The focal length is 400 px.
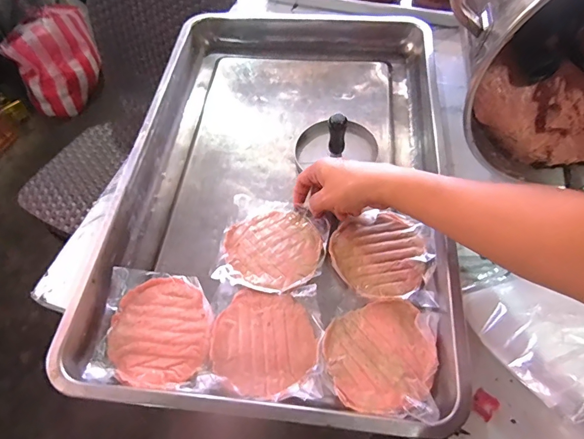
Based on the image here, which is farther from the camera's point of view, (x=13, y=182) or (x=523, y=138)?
(x=13, y=182)

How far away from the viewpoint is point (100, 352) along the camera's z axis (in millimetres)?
413

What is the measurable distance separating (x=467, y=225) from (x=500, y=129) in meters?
0.21

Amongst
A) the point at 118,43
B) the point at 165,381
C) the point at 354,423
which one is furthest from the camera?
the point at 118,43

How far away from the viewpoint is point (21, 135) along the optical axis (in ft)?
4.96

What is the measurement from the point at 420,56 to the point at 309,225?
335mm

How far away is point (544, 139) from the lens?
1.570ft

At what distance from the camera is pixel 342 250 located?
462 mm

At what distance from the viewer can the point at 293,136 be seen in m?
0.58

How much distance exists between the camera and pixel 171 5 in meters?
0.81

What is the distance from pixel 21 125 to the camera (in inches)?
60.03

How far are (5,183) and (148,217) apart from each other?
1274 millimetres

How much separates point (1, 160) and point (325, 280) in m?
1.51

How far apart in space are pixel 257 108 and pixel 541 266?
43.2cm

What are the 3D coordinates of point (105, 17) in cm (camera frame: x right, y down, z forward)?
(-40.7, -44.0, 87.6)

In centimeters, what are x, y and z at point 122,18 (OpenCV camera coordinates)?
(-36.6, -43.3, 86.6)

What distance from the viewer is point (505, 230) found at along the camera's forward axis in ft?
1.05

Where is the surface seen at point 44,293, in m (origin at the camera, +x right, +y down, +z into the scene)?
(-0.289, 0.086, 0.468)

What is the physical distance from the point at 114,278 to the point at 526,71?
515 millimetres

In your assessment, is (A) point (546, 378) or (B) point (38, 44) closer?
(A) point (546, 378)

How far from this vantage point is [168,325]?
42.1 cm

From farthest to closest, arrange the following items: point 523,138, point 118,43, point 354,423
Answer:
point 118,43, point 523,138, point 354,423

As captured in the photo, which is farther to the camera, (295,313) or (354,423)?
(295,313)
